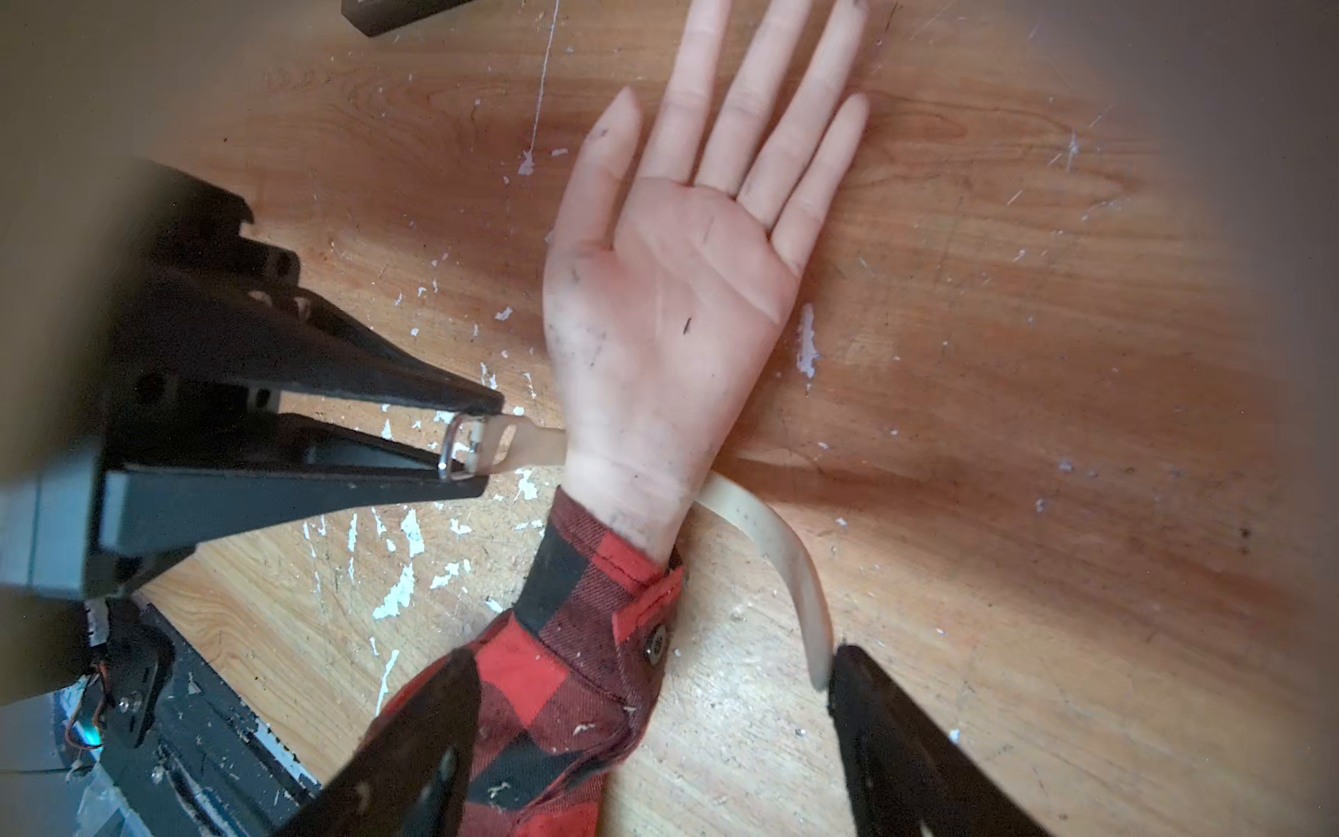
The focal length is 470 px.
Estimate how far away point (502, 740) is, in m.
0.149
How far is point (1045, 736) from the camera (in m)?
0.149
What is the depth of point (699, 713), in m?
0.190
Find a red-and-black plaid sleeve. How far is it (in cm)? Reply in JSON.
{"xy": [569, 655], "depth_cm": 15.1}
